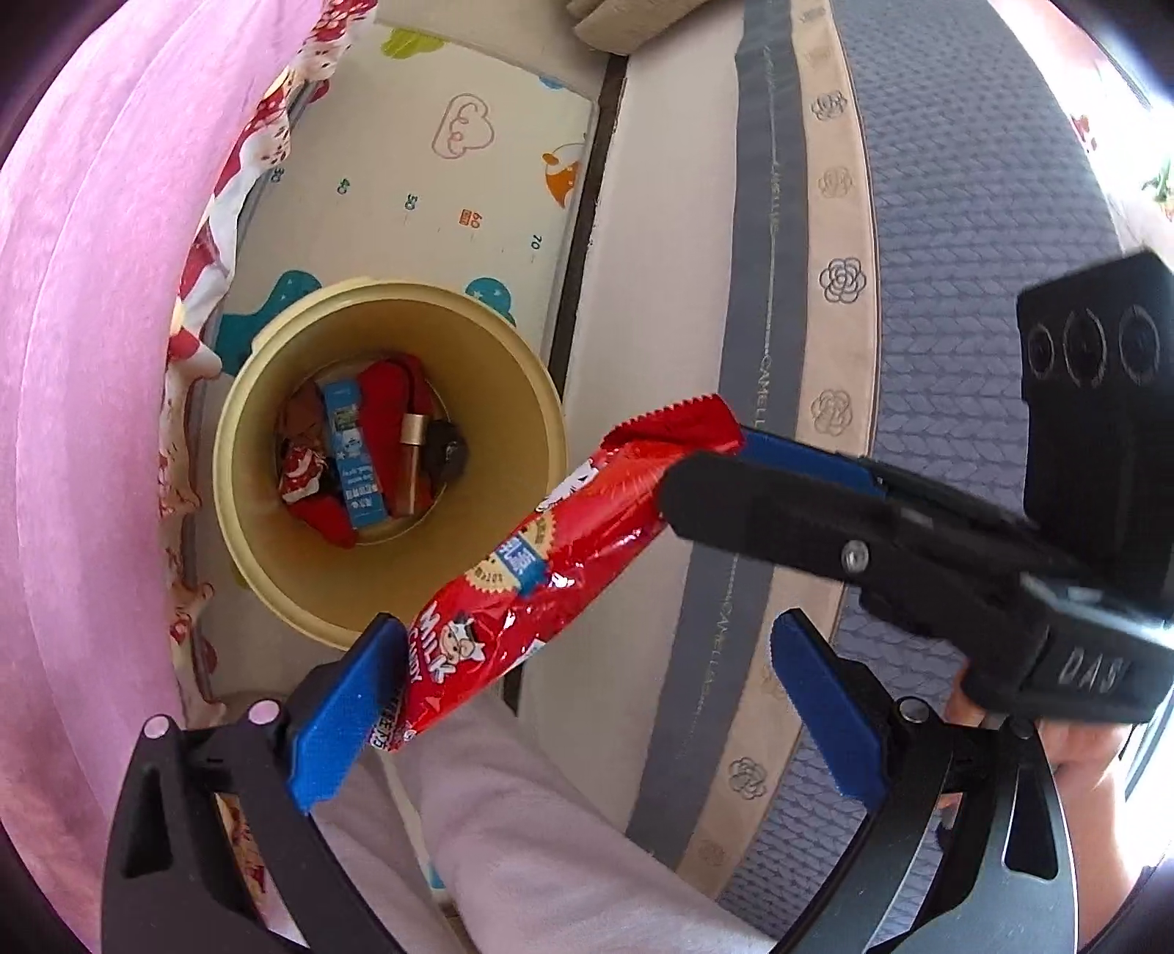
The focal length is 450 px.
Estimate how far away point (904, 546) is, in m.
0.063
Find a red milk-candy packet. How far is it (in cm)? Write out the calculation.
Location: (515, 601)
Edges: (511, 534), (581, 610)
Size in pixels = √((581 - 511)² + (610 - 534)²) = 103 px
True size ≈ 2.4 cm
Depth = focal length × true size / size in pixels = 450 × 2.4 / 103 = 10.5 cm
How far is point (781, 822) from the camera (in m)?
0.253
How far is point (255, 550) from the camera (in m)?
0.258
